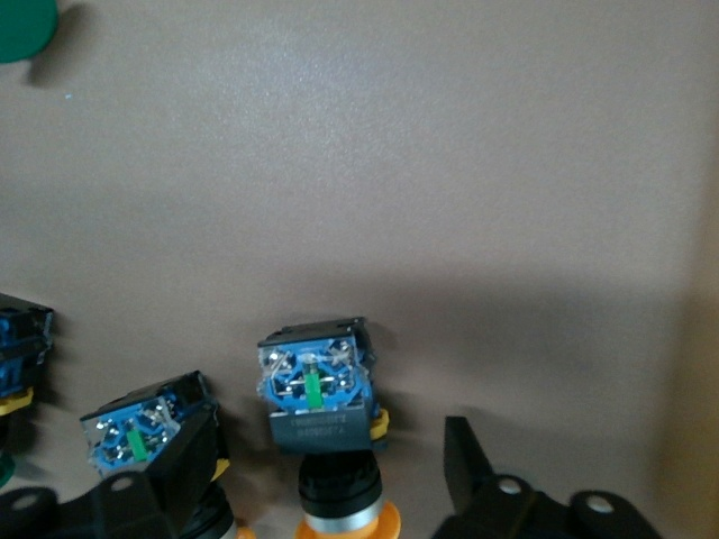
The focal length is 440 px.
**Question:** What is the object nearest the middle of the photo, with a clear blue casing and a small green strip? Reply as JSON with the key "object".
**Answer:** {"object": "push button switch"}

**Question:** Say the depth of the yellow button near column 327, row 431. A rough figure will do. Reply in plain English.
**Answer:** The depth is 6 inches.

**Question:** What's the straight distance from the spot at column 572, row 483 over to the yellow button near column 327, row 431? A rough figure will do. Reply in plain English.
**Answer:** It's about 4 inches.

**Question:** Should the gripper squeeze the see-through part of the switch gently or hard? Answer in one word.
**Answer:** Gently

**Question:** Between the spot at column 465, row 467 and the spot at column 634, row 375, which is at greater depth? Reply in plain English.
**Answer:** It's the spot at column 634, row 375.

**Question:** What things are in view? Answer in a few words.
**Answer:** Push button switches, black gripper fingers, a green object, a pale surface

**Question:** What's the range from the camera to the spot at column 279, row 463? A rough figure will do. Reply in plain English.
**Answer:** The spot at column 279, row 463 sits about 7 inches away.

